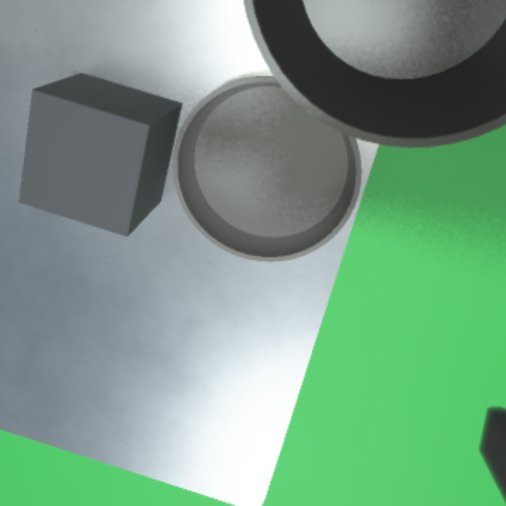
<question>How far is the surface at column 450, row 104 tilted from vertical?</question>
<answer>Around 4°.</answer>
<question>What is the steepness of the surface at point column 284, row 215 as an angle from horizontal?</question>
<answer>Around 0°.</answer>
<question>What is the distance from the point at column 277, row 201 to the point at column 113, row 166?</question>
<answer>Around 8.7 cm.</answer>
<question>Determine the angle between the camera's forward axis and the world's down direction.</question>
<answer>Around 24°.</answer>
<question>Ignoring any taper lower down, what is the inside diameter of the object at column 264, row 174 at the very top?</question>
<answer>Around 8.5 cm.</answer>
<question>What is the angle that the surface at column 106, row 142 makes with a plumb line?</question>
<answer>Around 90°.</answer>
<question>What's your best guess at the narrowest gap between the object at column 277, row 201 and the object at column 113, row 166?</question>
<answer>Around 0.5 cm.</answer>
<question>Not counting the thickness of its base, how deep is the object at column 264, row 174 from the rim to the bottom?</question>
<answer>Around 1.6 cm.</answer>
